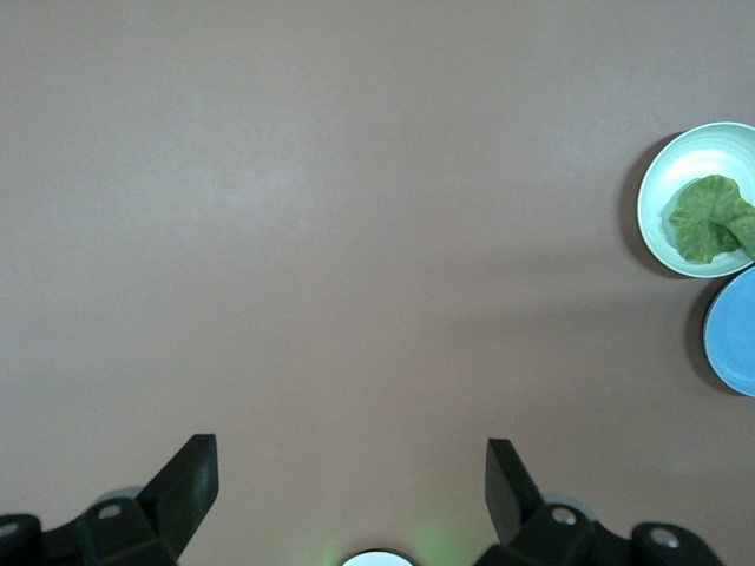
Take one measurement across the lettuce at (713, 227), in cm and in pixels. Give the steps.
True size ~ 10.5 cm
Opposite edges: (706, 176), (717, 256)
Size in pixels = sqrt((717 - 706)**2 + (256 - 176)**2) = 81 px
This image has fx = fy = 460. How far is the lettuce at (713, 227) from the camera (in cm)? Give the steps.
Distance from the camera = focal length * true size / size in pixels = 460 * 10.5 / 81 = 59.6 cm
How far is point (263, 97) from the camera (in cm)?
59.2
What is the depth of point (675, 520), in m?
0.671
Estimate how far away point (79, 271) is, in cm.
63.2
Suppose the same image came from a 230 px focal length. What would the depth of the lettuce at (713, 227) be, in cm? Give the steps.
Distance from the camera = focal length * true size / size in pixels = 230 * 10.5 / 81 = 29.8 cm
